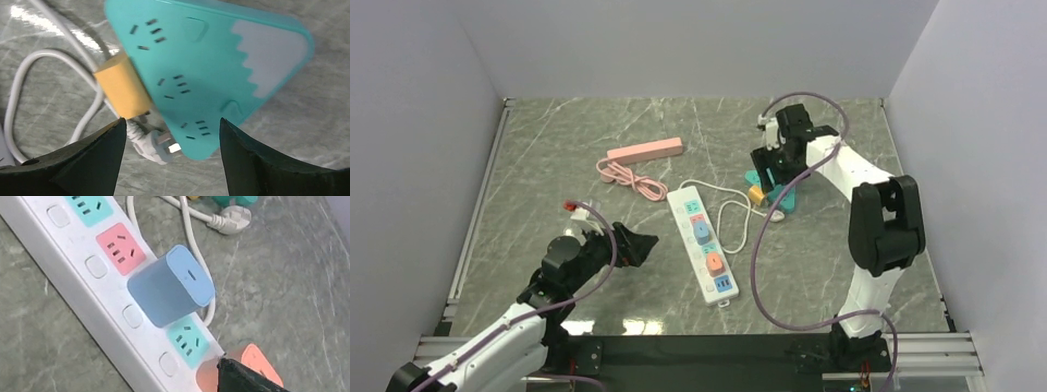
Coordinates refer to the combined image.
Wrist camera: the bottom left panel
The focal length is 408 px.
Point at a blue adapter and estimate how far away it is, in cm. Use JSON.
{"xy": [170, 286], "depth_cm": 26.0}
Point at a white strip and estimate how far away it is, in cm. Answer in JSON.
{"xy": [98, 288], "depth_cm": 26.8}
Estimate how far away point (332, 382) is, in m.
0.479
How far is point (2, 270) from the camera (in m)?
0.264
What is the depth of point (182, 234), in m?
0.399
